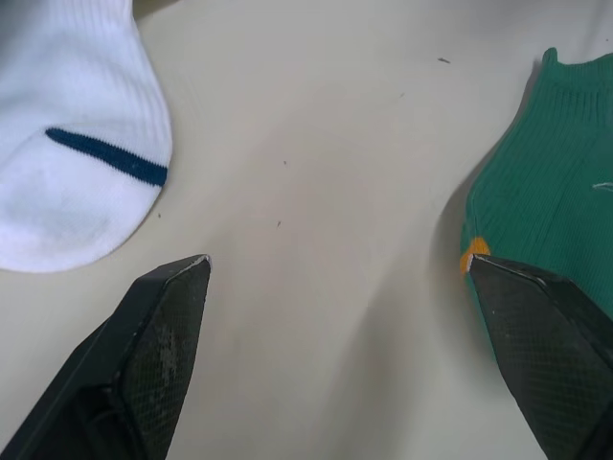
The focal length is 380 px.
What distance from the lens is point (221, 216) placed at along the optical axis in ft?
0.498

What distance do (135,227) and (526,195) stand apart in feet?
0.552

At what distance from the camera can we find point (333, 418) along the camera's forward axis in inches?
5.15

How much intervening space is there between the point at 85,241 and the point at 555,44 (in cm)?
28.7

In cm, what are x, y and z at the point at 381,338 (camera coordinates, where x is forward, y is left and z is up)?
(14.8, -2.9, -4.3)

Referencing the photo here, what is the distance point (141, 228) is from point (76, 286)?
1.16 inches

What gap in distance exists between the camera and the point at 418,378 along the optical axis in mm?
143

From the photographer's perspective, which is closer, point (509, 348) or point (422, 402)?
point (509, 348)

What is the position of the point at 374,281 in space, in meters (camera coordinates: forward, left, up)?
(0.156, -0.028, -0.022)

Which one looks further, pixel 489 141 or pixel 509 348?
pixel 489 141

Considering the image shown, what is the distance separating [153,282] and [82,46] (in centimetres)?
13.4

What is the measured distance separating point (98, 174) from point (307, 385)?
106mm

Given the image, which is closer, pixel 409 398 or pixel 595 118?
pixel 409 398

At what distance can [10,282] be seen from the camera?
4.99 inches

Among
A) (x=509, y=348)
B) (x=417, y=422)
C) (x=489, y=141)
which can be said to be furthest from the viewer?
(x=489, y=141)

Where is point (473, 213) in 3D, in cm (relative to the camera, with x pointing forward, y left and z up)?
(15.8, -7.0, 0.6)

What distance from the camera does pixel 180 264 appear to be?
0.089 metres

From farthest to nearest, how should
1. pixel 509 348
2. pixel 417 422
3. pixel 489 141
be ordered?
pixel 489 141
pixel 417 422
pixel 509 348

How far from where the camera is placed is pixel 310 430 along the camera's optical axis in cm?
12.6

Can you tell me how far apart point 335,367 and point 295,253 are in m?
0.046

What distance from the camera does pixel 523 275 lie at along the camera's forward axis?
0.077m

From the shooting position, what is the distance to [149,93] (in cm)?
15.5

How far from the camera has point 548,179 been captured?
0.180m
